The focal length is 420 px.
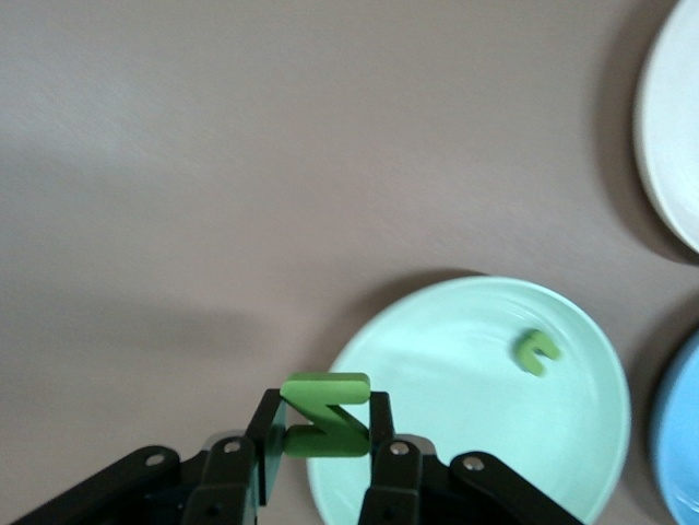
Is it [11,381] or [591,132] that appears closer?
[11,381]

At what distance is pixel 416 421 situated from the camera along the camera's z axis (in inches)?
10.38

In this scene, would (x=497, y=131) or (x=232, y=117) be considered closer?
(x=232, y=117)

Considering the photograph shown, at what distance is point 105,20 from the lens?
217 millimetres

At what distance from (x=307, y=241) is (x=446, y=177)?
9.1 cm

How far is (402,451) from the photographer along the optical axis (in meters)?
0.116

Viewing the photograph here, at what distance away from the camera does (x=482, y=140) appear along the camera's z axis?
0.835ft

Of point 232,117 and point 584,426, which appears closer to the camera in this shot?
point 232,117

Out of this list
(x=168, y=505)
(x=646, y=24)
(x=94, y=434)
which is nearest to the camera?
(x=168, y=505)

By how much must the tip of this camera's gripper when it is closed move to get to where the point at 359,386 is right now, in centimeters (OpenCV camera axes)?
(1.3, -2.2, -2.3)

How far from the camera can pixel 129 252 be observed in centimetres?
23.2

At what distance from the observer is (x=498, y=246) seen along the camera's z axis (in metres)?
0.264

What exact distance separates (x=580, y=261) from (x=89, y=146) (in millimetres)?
299

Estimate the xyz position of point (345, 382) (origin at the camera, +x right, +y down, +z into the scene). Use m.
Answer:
(-0.002, 0.038, 0.141)

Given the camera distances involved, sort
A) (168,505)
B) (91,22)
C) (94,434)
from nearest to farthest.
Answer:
(168,505) < (91,22) < (94,434)

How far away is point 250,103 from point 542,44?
0.178 metres

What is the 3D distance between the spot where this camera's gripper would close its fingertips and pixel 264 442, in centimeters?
4.3

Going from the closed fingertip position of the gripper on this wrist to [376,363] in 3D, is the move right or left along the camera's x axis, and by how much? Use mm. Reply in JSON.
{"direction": "right", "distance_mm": 24}

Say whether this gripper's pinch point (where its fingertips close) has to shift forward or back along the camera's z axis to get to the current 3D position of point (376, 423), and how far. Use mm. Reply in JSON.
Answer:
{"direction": "back", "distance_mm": 30}

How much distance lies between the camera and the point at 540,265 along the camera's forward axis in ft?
0.885

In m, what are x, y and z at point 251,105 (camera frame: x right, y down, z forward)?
(-0.056, -0.089, 0.233)

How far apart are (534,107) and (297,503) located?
0.939 feet

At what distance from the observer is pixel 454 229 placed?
0.258 metres

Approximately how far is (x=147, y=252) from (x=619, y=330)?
0.995 feet

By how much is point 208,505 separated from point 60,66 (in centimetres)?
23.4

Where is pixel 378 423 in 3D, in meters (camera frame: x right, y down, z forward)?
(0.008, 0.050, 0.134)

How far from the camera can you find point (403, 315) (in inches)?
9.51
